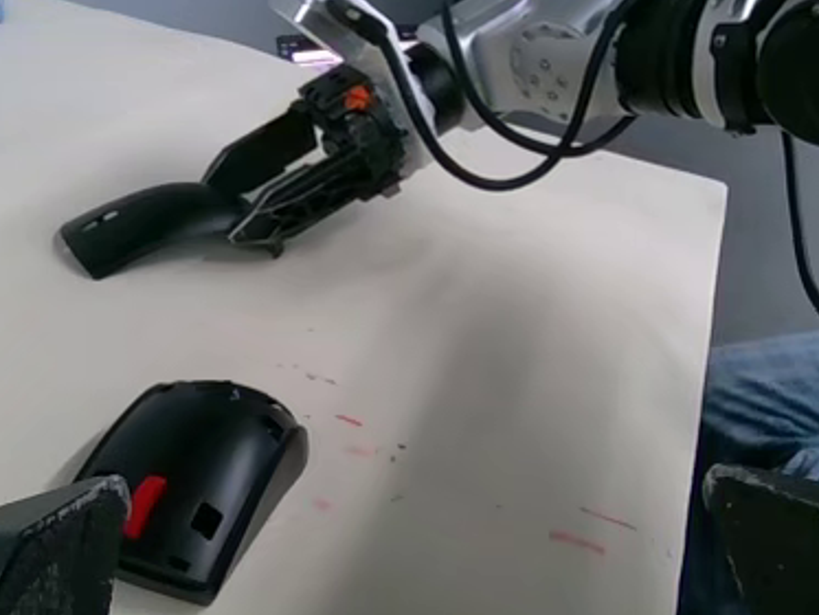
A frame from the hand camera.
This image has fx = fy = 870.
The real-world width of the mouse located at [209, 457] is close to 0.057 meters.
